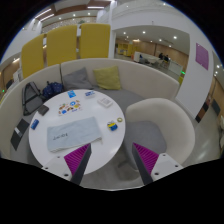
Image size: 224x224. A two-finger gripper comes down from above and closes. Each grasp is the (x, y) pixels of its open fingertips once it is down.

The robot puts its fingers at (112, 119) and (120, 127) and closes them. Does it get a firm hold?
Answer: No

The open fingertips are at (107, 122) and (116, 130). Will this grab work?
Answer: Yes

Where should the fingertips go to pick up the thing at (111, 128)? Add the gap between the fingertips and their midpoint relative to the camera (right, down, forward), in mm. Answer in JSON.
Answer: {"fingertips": [[106, 129], [116, 122]], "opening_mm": 89, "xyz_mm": [-4, 95, 580]}

